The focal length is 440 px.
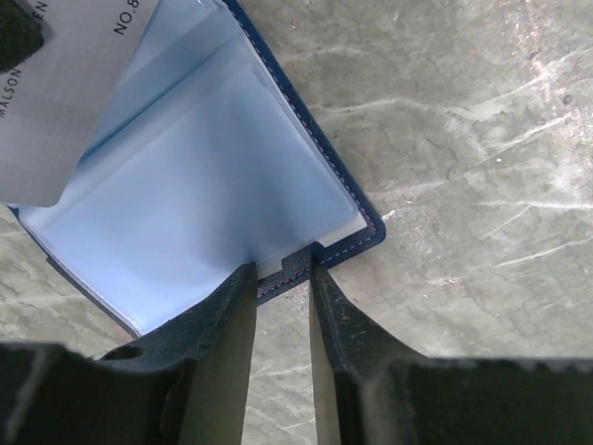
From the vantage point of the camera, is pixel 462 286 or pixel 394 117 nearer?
pixel 394 117

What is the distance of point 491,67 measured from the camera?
4.80 inches

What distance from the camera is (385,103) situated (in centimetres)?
12.8

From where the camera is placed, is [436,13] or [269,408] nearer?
[436,13]

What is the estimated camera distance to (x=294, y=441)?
192 mm

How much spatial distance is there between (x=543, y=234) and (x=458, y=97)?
0.055 m

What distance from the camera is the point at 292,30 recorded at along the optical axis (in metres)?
0.122

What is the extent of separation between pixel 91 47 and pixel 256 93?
43mm

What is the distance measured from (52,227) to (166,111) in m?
0.057

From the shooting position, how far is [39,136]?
109mm

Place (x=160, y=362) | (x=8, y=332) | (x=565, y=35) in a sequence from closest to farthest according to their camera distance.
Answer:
1. (x=160, y=362)
2. (x=565, y=35)
3. (x=8, y=332)

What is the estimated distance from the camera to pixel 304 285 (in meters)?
0.157

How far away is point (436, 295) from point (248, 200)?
7.5cm

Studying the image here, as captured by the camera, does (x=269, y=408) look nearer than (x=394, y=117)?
No

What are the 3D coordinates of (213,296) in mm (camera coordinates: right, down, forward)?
(-21, 19, 110)

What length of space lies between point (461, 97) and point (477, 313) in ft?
0.257

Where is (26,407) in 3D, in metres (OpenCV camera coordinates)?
(-0.020, 0.013, 0.031)

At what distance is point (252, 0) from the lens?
119 millimetres

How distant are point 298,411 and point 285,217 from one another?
9.3 centimetres

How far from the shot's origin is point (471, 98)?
0.126 m

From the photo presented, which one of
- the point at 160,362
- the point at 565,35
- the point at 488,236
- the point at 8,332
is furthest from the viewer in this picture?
the point at 8,332

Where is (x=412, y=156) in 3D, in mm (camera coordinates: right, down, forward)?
(36, -20, 134)

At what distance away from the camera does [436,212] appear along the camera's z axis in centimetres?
14.2
